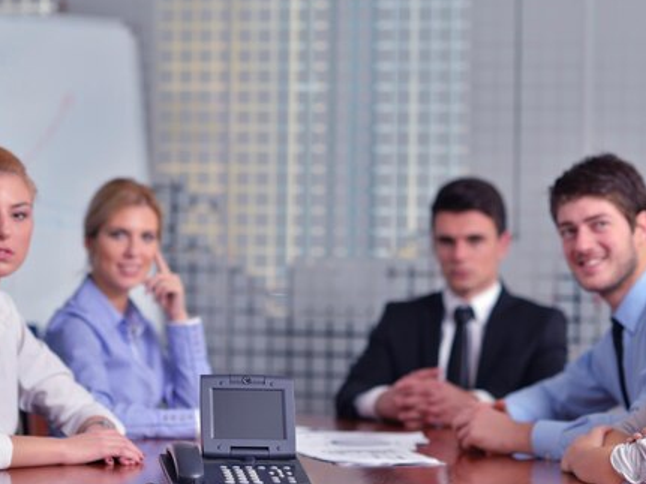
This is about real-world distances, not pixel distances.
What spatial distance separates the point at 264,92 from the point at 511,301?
1699 mm

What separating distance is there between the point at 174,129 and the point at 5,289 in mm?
1130

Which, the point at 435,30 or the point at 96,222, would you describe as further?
the point at 435,30

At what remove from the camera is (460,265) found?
431cm

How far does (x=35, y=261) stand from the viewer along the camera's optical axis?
495 cm

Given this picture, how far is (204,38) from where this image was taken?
559 centimetres

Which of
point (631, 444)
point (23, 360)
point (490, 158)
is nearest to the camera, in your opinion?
point (631, 444)

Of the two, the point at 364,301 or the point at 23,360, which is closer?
the point at 23,360

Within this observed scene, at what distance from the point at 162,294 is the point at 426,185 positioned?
175 centimetres

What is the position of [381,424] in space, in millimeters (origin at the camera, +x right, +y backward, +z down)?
(172, -3853, 538)

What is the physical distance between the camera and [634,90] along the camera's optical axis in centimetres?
536

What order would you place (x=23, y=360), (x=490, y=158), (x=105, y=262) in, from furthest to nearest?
1. (x=490, y=158)
2. (x=105, y=262)
3. (x=23, y=360)

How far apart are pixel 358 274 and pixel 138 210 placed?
72.6 inches

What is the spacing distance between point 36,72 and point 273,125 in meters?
1.04

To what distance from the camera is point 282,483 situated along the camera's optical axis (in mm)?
2365

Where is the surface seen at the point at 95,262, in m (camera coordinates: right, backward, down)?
(-0.67, -3.82, 0.06)

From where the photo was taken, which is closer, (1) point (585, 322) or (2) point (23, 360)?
(2) point (23, 360)

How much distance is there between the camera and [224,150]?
18.3 ft

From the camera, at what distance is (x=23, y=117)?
4.99 m

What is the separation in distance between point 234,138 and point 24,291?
1178mm

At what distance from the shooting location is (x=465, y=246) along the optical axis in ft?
14.2

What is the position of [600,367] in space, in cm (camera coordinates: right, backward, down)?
(75, -355, 34)

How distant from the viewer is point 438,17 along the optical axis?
5457mm
